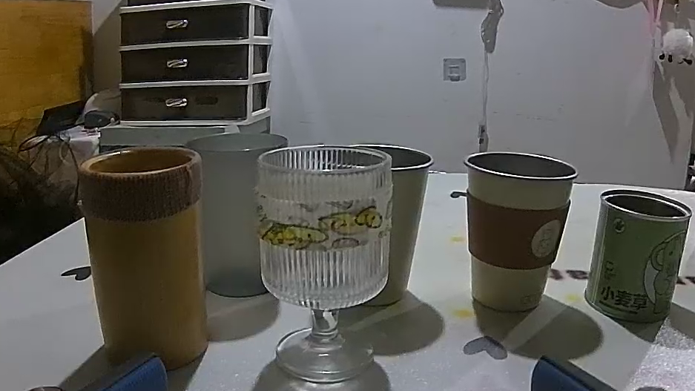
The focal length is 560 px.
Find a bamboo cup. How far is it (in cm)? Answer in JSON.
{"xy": [143, 252], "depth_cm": 28.0}
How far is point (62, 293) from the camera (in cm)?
39.9
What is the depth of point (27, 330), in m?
0.340
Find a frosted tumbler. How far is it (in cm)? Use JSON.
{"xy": [236, 208], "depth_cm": 38.1}
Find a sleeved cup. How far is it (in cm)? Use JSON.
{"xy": [518, 237], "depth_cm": 36.2}
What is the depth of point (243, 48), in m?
1.154
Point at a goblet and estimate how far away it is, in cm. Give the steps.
Pixel: (325, 260)
Endpoints: (260, 264), (388, 264)
Size in pixels = 388 - 260 = 128 px
True size ≈ 6.7 cm
Depth = focal length * true size / size in pixels = 560 * 6.7 / 128 = 29.3 cm
